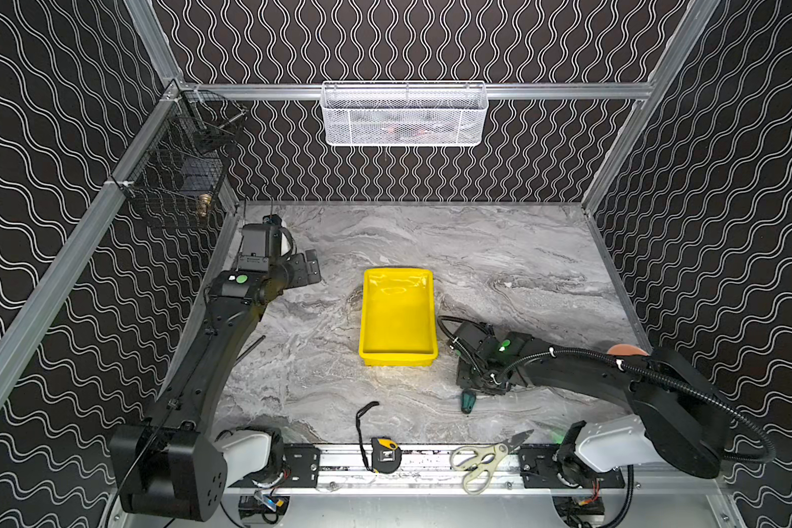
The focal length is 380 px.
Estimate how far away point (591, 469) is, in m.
0.63
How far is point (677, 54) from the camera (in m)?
0.86
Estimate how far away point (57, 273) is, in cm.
58.8
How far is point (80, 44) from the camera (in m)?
0.66
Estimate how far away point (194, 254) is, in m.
1.05
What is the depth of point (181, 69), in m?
0.92
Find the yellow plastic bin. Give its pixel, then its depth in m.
(398, 323), 0.971 m
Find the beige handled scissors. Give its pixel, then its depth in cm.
(478, 463), 75.9 cm
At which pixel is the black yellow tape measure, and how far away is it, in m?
(386, 453), 0.747 m
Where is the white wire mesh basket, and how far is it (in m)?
(420, 110), 0.612 m
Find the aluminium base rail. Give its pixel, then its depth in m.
(487, 467), 0.755 m
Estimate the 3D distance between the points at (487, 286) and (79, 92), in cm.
97.2
